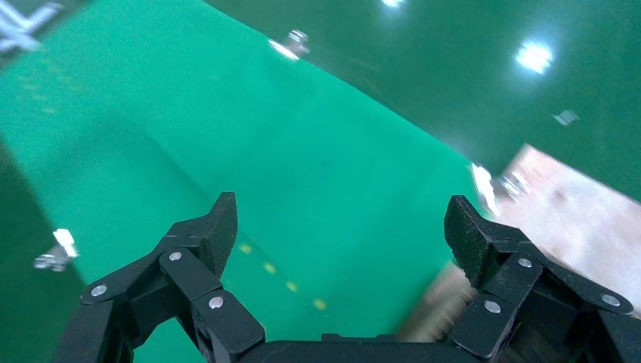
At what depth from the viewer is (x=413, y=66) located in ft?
1.90

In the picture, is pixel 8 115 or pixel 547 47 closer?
pixel 547 47

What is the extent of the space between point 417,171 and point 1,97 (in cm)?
112.0

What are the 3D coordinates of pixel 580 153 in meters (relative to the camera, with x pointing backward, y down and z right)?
(-0.460, -0.045, 0.363)

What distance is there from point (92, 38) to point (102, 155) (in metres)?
0.40

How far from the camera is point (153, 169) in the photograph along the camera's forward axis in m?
0.66

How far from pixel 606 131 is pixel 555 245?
18.4cm

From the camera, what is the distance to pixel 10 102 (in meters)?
0.88

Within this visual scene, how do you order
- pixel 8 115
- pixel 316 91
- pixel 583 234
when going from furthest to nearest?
pixel 8 115 > pixel 316 91 > pixel 583 234

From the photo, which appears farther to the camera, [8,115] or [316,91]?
[8,115]

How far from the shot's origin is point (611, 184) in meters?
0.44

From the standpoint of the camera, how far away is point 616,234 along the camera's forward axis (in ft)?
1.37

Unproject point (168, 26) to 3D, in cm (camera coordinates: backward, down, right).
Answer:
(-81.0, -39.4, -38.3)

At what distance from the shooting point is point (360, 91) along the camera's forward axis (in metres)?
0.59

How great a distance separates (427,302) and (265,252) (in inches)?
10.18

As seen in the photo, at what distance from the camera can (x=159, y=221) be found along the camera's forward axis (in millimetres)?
614

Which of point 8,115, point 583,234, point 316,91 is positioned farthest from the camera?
point 8,115

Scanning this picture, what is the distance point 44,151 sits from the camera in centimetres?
77.4

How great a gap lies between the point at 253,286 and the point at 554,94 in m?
0.55

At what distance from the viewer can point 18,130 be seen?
32.72 inches

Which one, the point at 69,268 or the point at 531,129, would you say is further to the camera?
the point at 69,268

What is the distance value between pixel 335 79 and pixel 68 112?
674 mm

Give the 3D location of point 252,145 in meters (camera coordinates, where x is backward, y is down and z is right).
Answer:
(-0.618, -0.074, -0.131)
